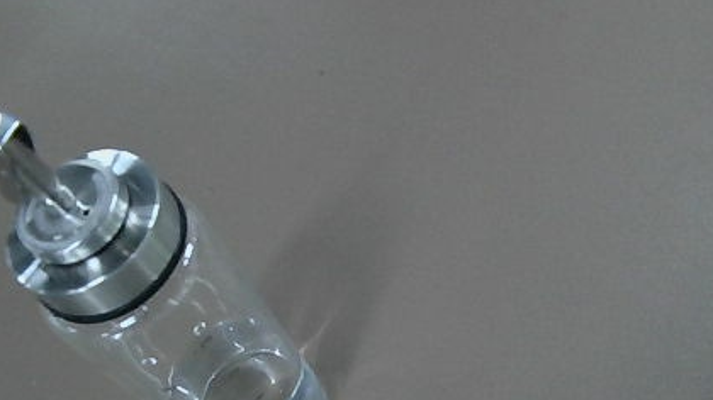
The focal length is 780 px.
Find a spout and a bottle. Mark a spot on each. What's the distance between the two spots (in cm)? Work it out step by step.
Spout: pixel (24, 177), depth ≈ 20.9 cm
Bottle: pixel (129, 273), depth ≈ 22.4 cm
Offset across the image ≈ 3.5 cm
Depth offset = 22.4 − 20.9 = 1.5 cm
Distance = √(offset across the image² + depth offset²) = √(3.5² + 1.5²) = 3.8 cm
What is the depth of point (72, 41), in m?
0.54
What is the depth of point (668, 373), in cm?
32.8
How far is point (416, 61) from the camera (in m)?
0.44
